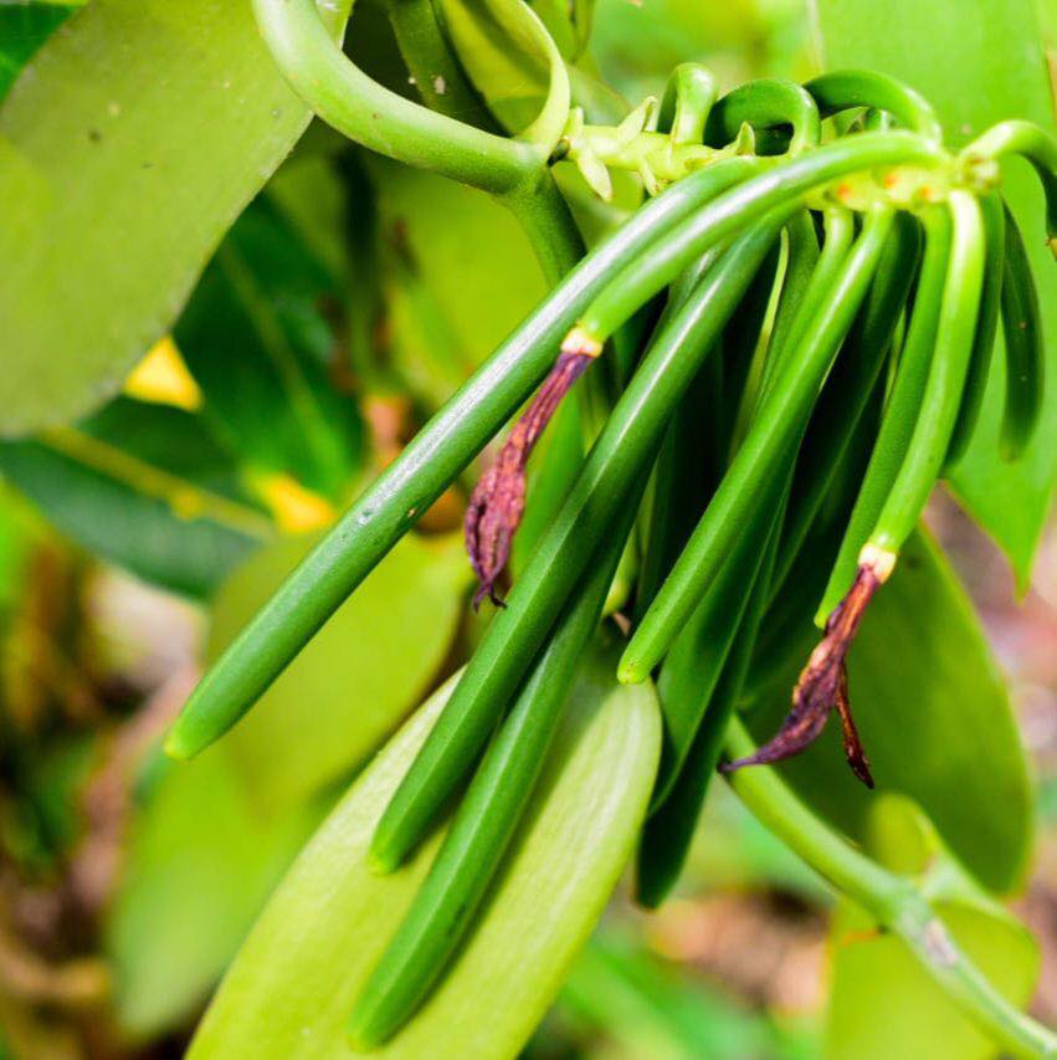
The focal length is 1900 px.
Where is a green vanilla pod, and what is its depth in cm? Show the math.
Location: (565, 548)
Endpoints: (376, 866), (774, 220)
Size in pixels = √((774 − 376)² + (866 − 220)²) = 759 px
Actual size ≈ 14.0 cm
Distance = focal length × actual size / size in pixels = 1900 × 14.0 / 759 = 35.0 cm
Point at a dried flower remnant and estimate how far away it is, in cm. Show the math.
Location: (509, 476)
Endpoints: (475, 608), (569, 344)
Size in pixels = √((569 − 475)² + (608 − 344)²) = 280 px
Actual size ≈ 4.7 cm
Distance = focal length × actual size / size in pixels = 1900 × 4.7 / 280 = 31.9 cm
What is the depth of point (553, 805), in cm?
37.5
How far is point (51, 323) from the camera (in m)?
0.439
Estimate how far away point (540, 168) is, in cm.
35.7
